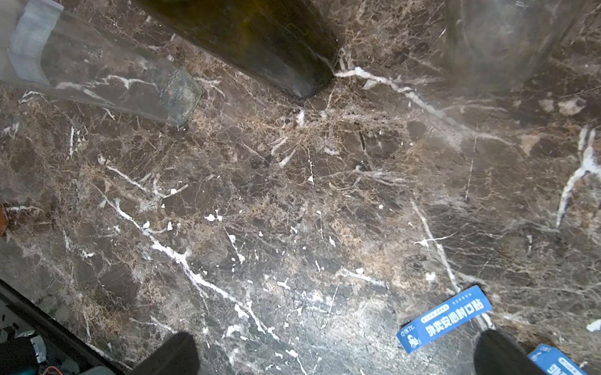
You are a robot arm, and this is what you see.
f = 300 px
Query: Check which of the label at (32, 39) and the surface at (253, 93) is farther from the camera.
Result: surface at (253, 93)
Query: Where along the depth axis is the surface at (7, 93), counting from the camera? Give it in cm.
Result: 55.0
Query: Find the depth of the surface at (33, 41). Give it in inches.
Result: 9.5
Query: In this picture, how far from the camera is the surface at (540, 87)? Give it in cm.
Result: 20.1
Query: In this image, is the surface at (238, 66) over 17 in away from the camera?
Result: no
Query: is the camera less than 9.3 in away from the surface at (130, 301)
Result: no
